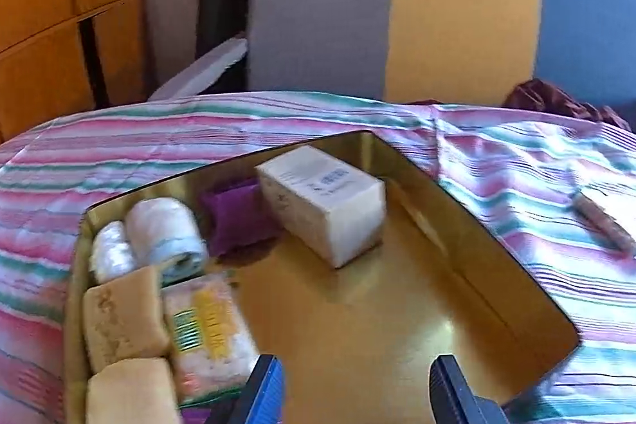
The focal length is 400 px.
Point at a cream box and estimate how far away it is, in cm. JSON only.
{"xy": [327, 202], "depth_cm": 26.1}
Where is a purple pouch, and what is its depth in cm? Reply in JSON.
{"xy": [236, 212], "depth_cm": 30.7}
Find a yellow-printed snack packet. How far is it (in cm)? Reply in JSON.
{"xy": [211, 331], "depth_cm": 23.1}
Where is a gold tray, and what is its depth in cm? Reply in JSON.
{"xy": [494, 293], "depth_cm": 26.1}
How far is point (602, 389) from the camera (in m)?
0.221
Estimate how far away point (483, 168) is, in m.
0.426
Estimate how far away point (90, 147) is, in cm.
46.3
